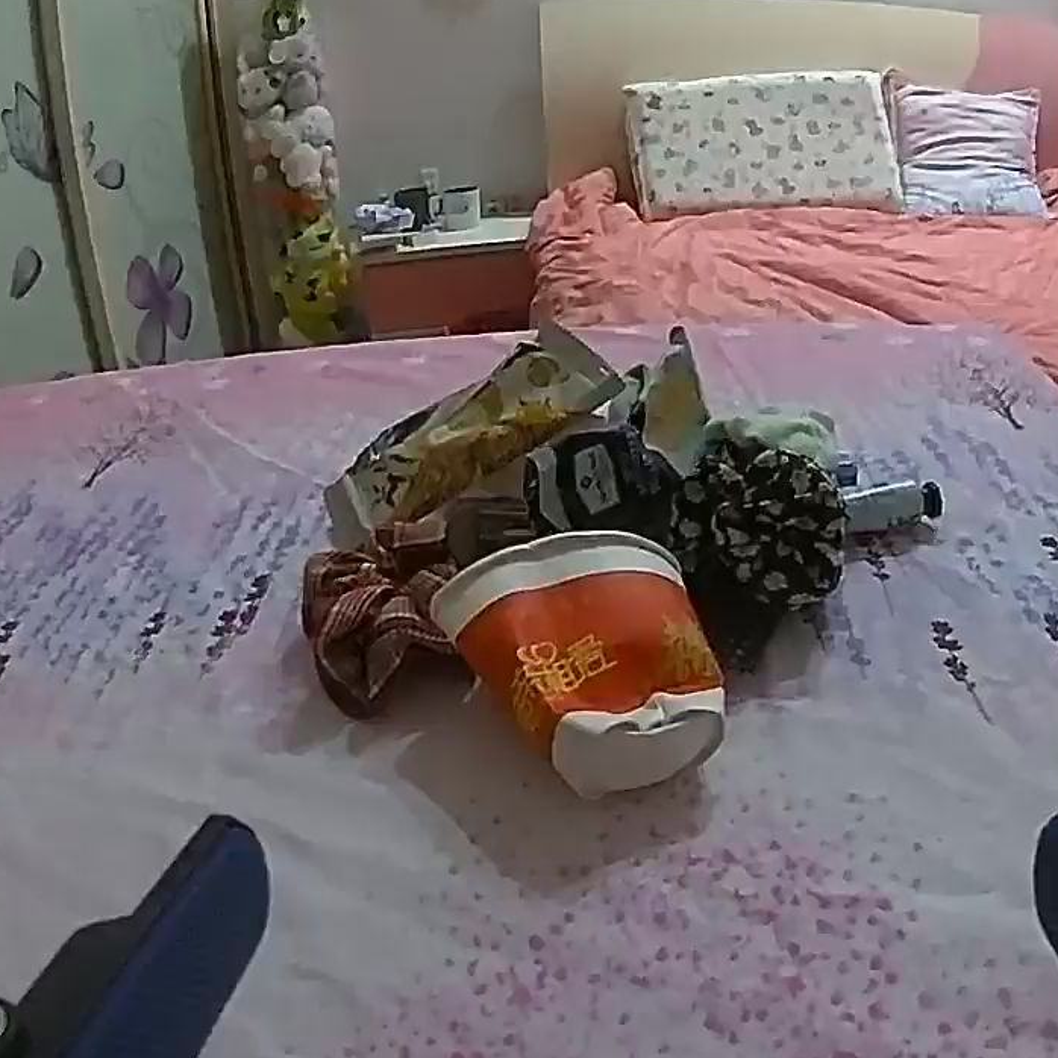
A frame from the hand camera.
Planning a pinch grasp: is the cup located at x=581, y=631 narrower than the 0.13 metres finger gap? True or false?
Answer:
true
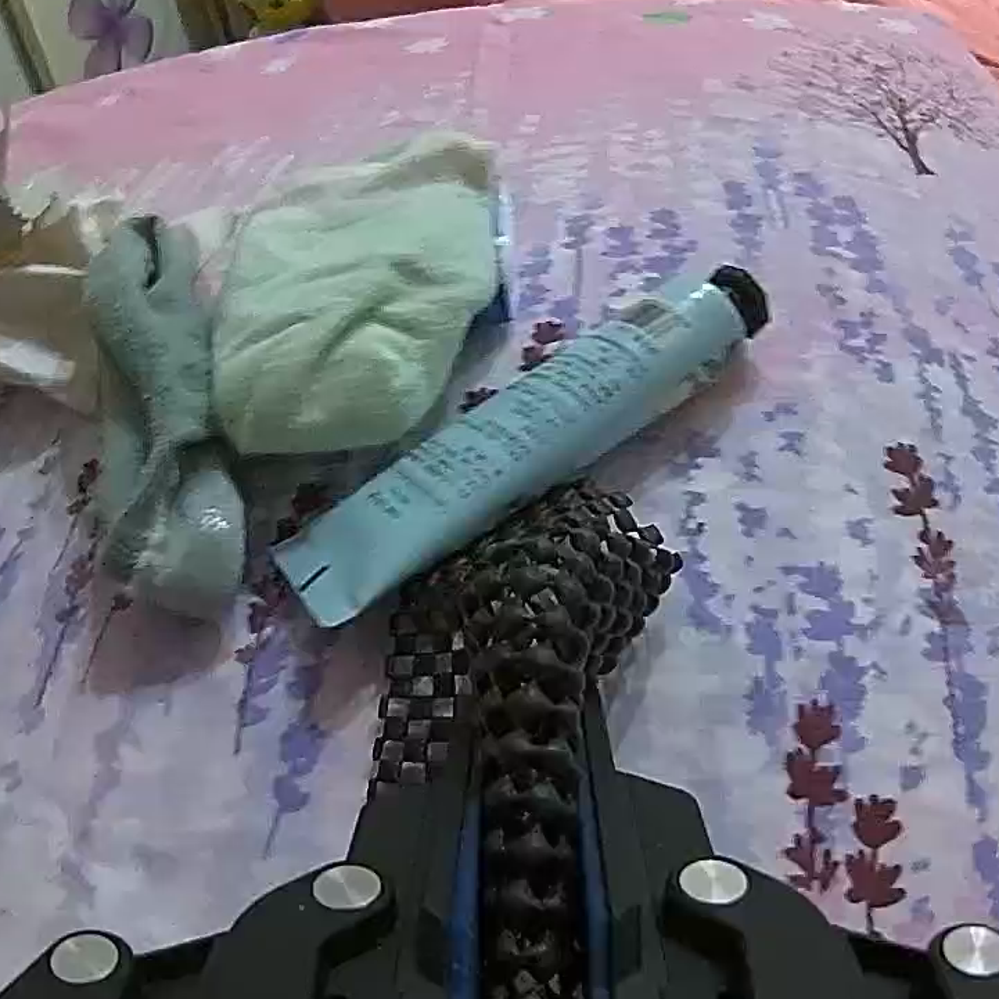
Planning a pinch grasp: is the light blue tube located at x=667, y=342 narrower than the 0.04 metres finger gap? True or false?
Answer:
true
